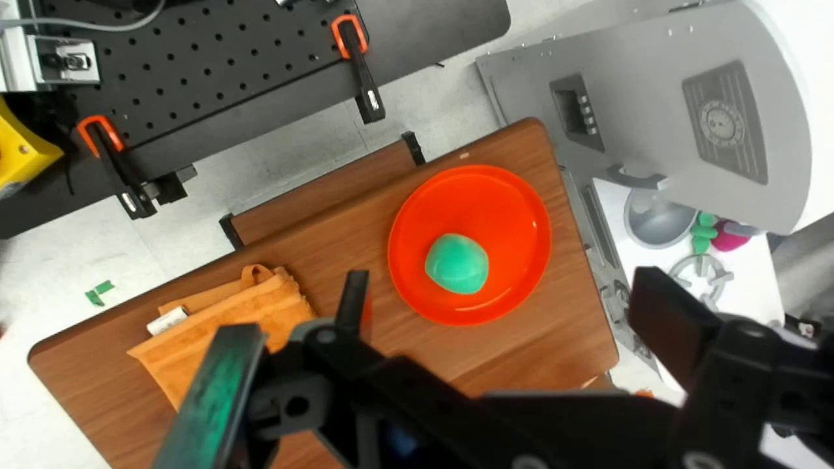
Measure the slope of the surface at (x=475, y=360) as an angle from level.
0°
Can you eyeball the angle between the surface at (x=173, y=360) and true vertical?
85°
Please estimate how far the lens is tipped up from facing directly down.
19°
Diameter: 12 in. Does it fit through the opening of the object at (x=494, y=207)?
No
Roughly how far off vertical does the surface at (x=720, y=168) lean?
1°
